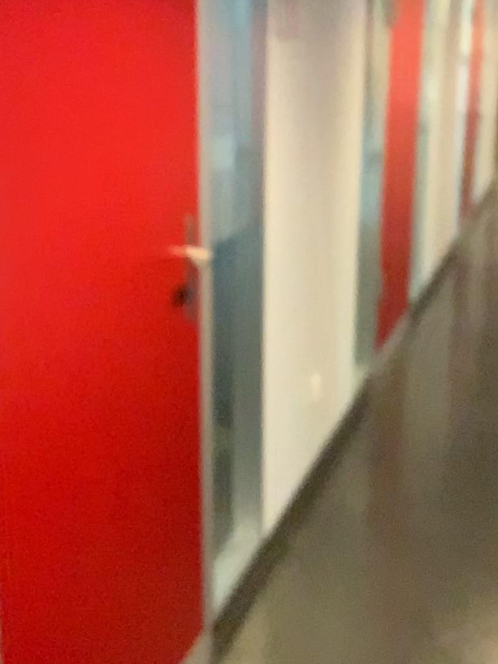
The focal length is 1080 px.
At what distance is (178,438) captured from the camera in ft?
7.67

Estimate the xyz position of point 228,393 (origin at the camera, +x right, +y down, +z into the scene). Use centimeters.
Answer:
(-6, 16, 289)

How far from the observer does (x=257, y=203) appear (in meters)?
2.93

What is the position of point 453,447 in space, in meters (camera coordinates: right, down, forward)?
(0.73, 0.41, 3.86)

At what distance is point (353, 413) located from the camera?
13.5ft

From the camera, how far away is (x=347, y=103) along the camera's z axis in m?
3.57

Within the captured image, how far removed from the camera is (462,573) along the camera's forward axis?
3.08 m

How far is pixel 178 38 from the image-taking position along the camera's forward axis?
7.00 feet

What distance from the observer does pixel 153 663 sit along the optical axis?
2.28 metres

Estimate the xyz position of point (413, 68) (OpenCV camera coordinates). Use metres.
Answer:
(0.75, -1.20, 4.94)

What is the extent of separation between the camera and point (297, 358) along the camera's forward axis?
341 centimetres

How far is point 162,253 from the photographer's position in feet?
7.10
